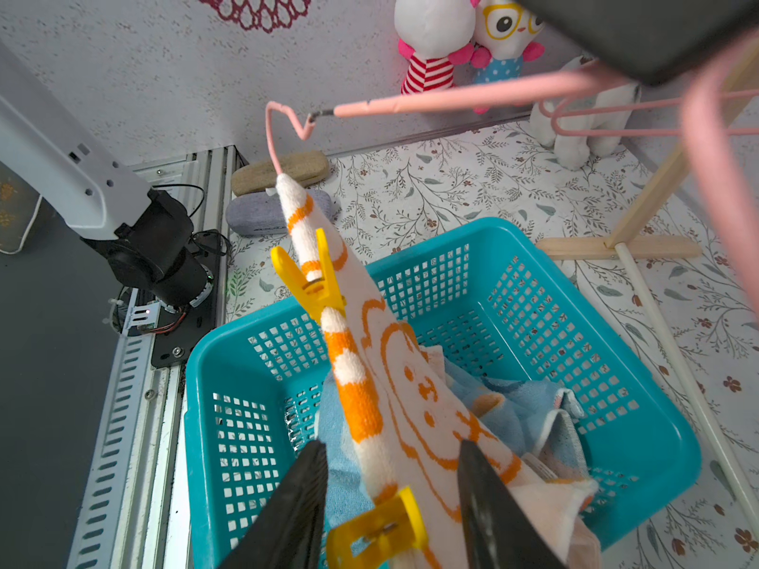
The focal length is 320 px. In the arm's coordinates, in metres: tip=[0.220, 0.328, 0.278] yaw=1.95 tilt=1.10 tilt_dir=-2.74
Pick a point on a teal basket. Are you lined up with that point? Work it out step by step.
Teal basket: pixel (484, 297)
Going straight down, the gripper lands at: (402, 509)
Gap right in the picture ~ 0.108 m
Gap up in the picture ~ 0.210 m
Picture right, in the arm's axes = (cos(yaw), sin(yaw)) = (cos(1.95), sin(1.95)) = (-0.370, 0.929)
Picture up, in the arm's axes = (-sin(yaw), cos(yaw)) = (-0.929, -0.370)
Move = gap right * picture right + gap up * picture up = 0.108 * (-0.370, 0.929) + 0.210 * (-0.929, -0.370) = (-0.235, 0.023) m
Goal = tip + move = (0.220, 0.328) + (-0.235, 0.023) = (-0.015, 0.351) m
Distance to move = sqrt((-0.235)**2 + 0.023**2) = 0.236 m
Lined up (within 0.02 m)? 0.236 >= 0.02, so no
